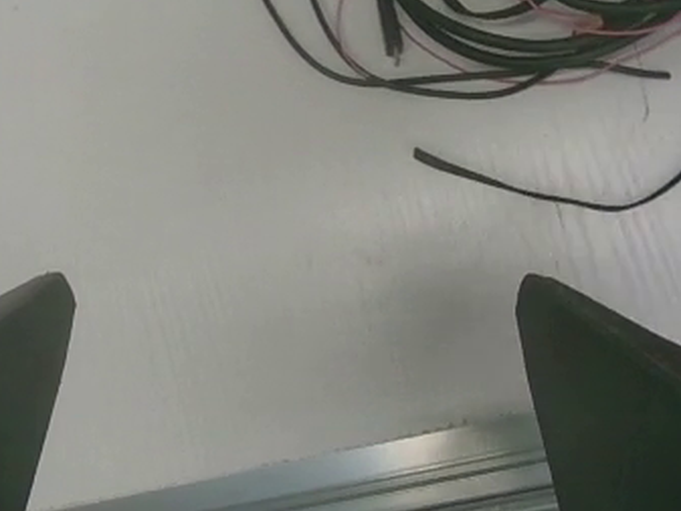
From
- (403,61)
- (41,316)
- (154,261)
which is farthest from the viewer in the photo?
(154,261)

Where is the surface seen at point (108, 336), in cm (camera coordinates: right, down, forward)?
(-11.9, 4.0, 40.1)

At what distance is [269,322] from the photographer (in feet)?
1.26

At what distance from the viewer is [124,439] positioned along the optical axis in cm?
40.0

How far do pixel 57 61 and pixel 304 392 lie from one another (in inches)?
8.56

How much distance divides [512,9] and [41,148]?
250mm

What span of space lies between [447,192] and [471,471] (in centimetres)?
12.7

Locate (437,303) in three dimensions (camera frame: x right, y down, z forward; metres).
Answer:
(0.045, 0.021, 0.368)

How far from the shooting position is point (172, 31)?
39.3 centimetres

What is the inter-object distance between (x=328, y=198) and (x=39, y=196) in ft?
0.52

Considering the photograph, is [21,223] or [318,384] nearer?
[318,384]

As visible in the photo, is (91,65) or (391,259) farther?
(91,65)

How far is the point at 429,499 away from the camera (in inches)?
14.51

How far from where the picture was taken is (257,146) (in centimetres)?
38.3

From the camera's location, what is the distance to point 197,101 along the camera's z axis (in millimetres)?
389

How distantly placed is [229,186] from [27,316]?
268mm

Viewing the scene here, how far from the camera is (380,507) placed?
0.37m

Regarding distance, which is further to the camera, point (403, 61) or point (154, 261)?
point (154, 261)

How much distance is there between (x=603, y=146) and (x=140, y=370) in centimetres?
24.6

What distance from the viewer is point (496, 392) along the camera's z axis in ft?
1.19

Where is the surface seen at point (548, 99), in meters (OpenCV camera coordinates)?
(0.094, -0.071, 0.352)

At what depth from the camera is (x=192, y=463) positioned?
393 millimetres

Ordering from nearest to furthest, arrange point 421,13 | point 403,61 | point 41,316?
point 41,316 → point 421,13 → point 403,61
